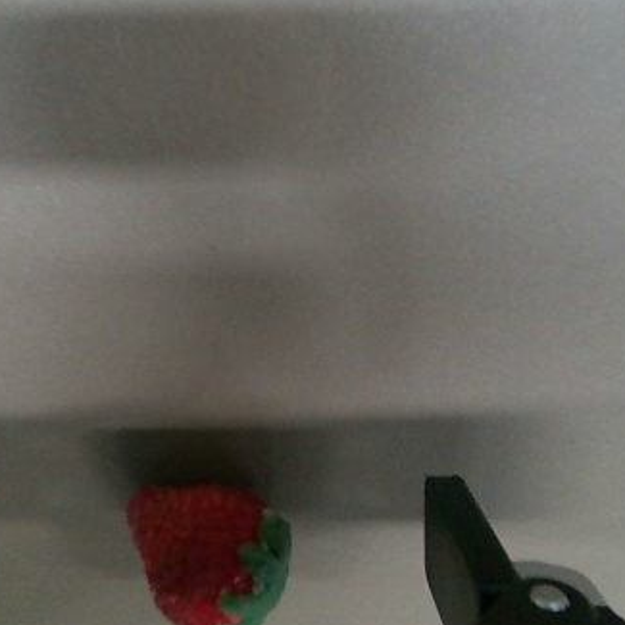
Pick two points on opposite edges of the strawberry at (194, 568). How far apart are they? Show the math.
Actual size ≈ 3.0 cm
Edges: (145, 568), (287, 568)
Size in the image = 287 - 145 = 142 px
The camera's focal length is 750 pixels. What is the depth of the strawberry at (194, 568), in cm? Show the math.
Distance from the camera = focal length × actual size / size in the image = 750 × 3.0 / 142 = 15.8 cm
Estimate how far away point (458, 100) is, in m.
0.137
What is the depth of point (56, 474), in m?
0.167
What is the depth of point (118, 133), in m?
0.142
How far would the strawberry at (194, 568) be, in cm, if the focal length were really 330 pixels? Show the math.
Distance from the camera = focal length × actual size / size in the image = 330 × 3.0 / 142 = 7.0 cm
